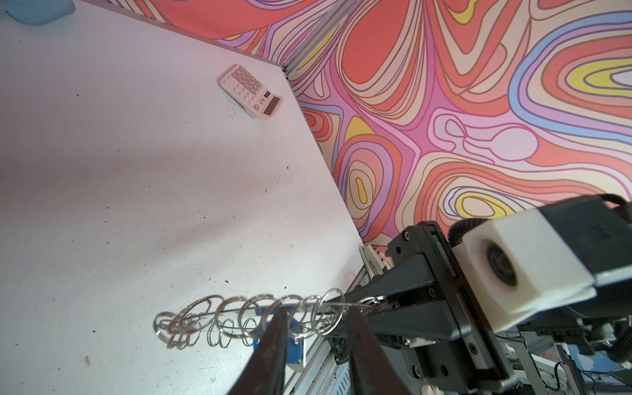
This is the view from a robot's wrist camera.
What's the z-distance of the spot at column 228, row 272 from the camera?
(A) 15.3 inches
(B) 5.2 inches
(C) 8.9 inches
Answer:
(A)
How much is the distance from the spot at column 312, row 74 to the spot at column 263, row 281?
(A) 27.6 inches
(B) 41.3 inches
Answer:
(A)
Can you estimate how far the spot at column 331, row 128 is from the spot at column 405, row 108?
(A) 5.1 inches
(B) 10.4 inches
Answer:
(B)
